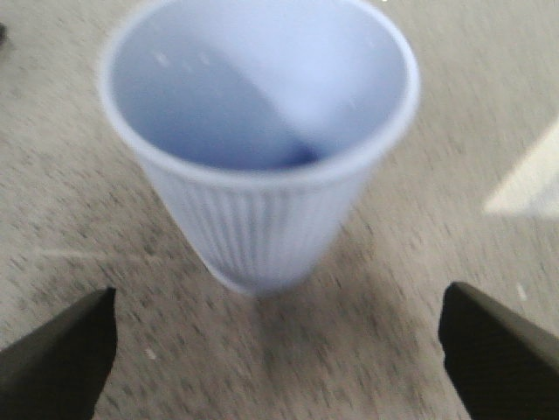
### Which of pixel 532,347 and pixel 434,257 is at the greater distance from the camera?
A: pixel 434,257
B: pixel 532,347
A: pixel 434,257

### Please compare pixel 226,267 and pixel 449,127 and say which is nearer to the camera.
A: pixel 226,267
B: pixel 449,127
A: pixel 226,267

### Give me the range from the camera to pixel 466,352.
A: 10.4 centimeters
B: 21.6 centimeters
C: 2.4 centimeters
D: 5.0 centimeters
A: 10.4 centimeters

### What's the spatial distance between pixel 466,352 and pixel 519,283?
A: 6.2 centimeters
B: 11.0 centimeters
B: 11.0 centimeters

### Give me the direct distance from pixel 449,127 to pixel 320,297.
A: 7.9 centimeters
B: 13.1 centimeters
C: 21.5 centimeters
B: 13.1 centimeters

### Tell me the distance from the viewpoint to pixel 519,283.
A: 19.5 centimeters
B: 29.5 centimeters
C: 12.8 centimeters
A: 19.5 centimeters

